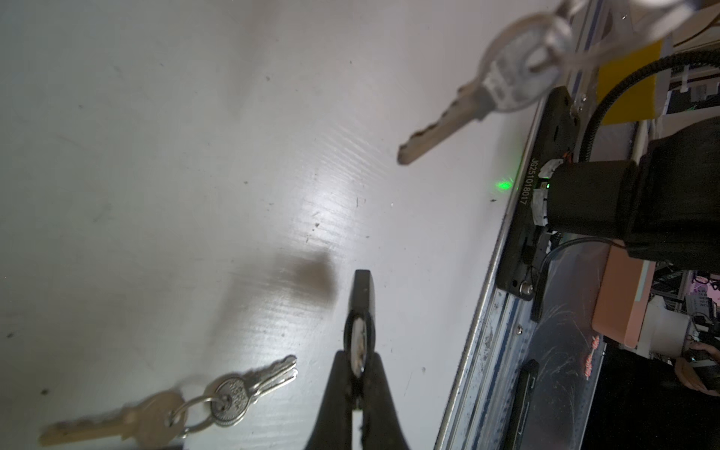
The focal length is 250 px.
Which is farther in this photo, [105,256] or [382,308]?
[382,308]

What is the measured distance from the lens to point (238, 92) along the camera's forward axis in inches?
3.90

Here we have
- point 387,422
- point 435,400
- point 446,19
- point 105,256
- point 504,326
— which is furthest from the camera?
point 504,326

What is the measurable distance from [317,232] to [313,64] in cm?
7.3

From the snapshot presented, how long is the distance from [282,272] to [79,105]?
86 mm

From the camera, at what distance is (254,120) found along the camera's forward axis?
103mm

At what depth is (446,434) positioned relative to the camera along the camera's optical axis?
8.84 inches

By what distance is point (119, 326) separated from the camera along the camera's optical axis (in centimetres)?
8.9

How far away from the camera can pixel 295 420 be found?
0.446 feet

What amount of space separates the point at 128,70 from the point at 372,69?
0.330 ft

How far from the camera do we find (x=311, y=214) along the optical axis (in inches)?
4.88

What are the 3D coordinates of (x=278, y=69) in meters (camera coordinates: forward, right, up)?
(0.106, -0.034, 0.061)

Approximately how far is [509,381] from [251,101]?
344mm

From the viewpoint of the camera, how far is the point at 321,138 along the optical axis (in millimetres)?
121

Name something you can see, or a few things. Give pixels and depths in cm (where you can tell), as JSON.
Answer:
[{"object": "small black padlock", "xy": [361, 290]}, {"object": "table", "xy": [156, 155], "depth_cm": 8.8}, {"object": "key", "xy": [448, 120]}]

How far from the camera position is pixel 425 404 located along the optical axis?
0.202 meters

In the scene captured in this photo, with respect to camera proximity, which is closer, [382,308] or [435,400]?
[382,308]

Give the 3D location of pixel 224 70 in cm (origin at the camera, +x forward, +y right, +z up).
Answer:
(9.6, -5.2, 5.5)
